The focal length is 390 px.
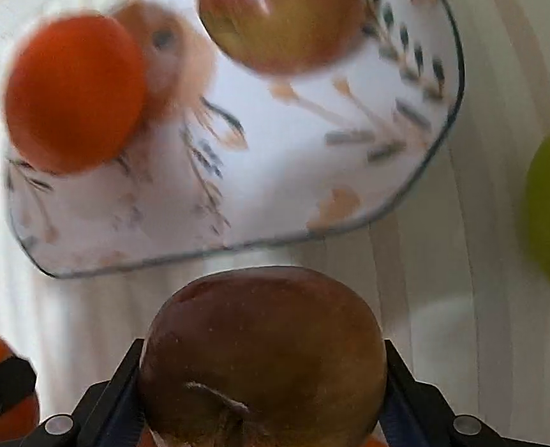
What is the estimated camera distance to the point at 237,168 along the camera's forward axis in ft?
0.60

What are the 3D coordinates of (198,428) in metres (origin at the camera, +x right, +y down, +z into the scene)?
(-0.017, 0.046, 0.080)

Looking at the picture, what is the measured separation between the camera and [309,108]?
0.17 metres

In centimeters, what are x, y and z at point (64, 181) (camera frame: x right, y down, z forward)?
(-13.6, -2.9, 23.1)

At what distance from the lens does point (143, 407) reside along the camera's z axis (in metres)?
0.09

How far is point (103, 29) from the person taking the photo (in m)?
0.16

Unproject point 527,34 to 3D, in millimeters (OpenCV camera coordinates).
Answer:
(118, -89, 141)

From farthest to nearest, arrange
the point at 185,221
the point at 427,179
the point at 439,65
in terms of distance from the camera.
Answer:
the point at 185,221 → the point at 427,179 → the point at 439,65

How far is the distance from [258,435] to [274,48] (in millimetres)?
122

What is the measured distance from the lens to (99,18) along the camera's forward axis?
161 millimetres

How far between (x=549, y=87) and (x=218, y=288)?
0.16 m

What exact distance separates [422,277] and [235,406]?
10.9 cm

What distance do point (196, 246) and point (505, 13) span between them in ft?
0.60

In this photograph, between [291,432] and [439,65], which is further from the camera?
[439,65]

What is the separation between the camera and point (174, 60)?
202mm

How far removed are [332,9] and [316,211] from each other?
0.08 meters

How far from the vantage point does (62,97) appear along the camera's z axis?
0.15 meters

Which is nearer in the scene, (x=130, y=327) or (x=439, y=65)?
(x=439, y=65)

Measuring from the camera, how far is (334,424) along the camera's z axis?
0.07 m

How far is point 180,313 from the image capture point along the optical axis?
9.0 centimetres

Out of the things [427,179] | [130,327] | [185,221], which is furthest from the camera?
[130,327]

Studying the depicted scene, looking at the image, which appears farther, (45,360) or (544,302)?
(45,360)

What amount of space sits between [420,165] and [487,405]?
10.8 cm
